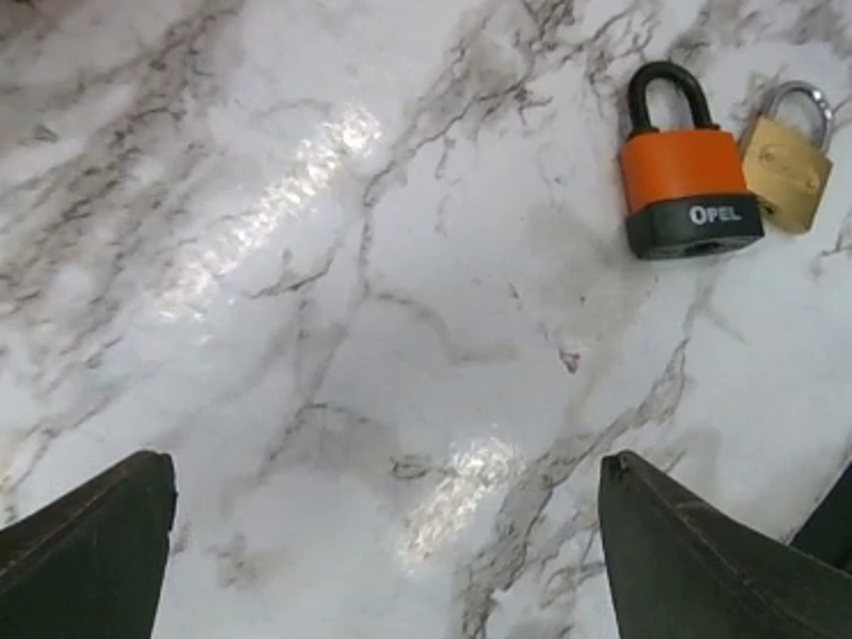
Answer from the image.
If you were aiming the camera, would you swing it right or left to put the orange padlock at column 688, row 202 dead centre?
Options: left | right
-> right
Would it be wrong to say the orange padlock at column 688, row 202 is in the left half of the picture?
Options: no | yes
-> yes
